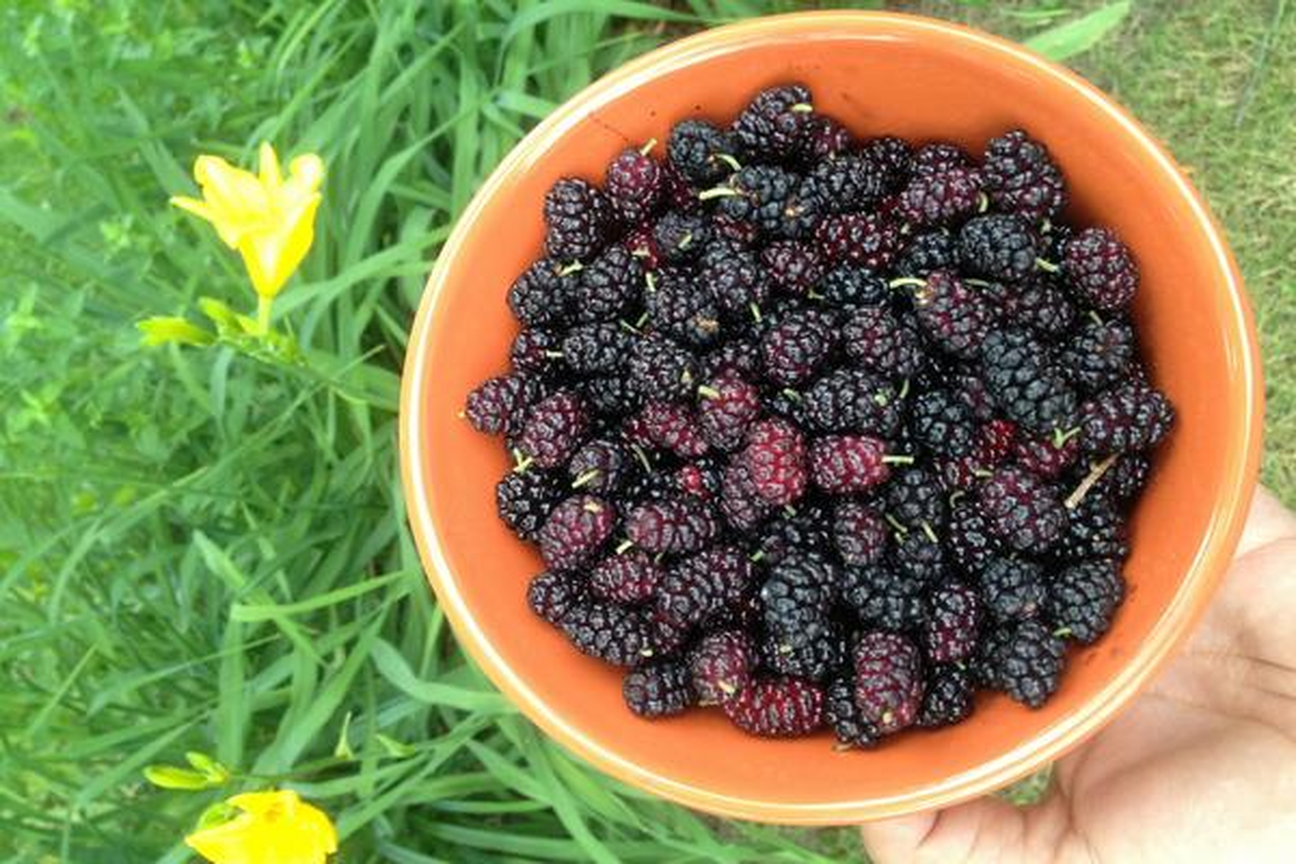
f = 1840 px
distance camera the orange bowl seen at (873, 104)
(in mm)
approximately 367mm
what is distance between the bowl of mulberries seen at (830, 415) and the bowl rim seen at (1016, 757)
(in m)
approximately 0.071m
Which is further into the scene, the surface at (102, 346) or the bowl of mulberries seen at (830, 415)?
the surface at (102, 346)
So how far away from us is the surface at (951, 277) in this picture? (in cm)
approximately 34.8cm
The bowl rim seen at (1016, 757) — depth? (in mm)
approximately 329mm
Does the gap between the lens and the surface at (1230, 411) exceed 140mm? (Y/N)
Y
